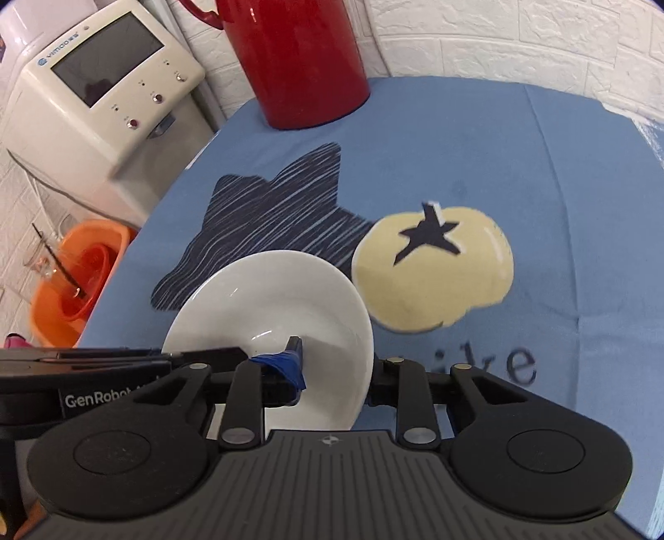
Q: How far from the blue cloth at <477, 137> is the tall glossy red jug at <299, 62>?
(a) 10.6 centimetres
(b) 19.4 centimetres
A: b
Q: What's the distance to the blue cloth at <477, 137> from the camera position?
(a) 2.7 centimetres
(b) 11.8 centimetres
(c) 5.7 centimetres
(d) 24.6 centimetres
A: d
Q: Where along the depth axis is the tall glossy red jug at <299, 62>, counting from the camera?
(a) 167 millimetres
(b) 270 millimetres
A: b
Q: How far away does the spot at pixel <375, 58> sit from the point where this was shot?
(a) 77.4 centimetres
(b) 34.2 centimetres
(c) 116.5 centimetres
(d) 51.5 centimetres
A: b
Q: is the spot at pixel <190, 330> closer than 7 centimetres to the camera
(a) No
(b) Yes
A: a
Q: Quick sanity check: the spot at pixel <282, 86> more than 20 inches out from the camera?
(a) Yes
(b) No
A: b
